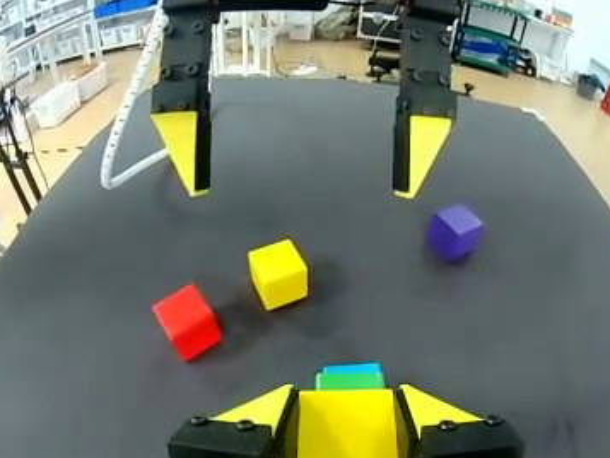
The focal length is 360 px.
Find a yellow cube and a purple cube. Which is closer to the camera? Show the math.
Yellow cube: at (346, 441), depth ≈ 9.8 cm
Purple cube: at (455, 228), depth ≈ 27.0 cm
Comparison: 9.8 < 27.0
Answer: yellow cube
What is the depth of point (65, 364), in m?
0.180
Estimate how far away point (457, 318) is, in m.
0.248
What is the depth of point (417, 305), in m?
0.253
